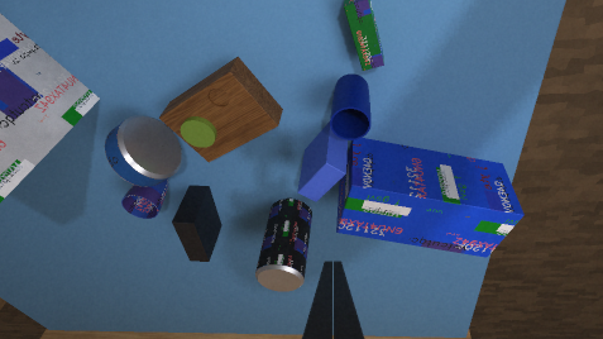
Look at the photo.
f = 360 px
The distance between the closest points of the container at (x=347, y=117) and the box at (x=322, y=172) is 1 inch.
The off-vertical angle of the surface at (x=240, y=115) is 90°.
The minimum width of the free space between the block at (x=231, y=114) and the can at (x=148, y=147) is 1 inch.
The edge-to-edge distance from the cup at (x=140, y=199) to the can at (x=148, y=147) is 2 inches.
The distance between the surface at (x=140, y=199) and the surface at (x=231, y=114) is 9 inches.
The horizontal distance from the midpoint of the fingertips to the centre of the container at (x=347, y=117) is 5 inches.
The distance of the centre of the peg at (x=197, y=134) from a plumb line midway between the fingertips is 10 inches.
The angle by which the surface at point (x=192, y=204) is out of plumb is 0°.
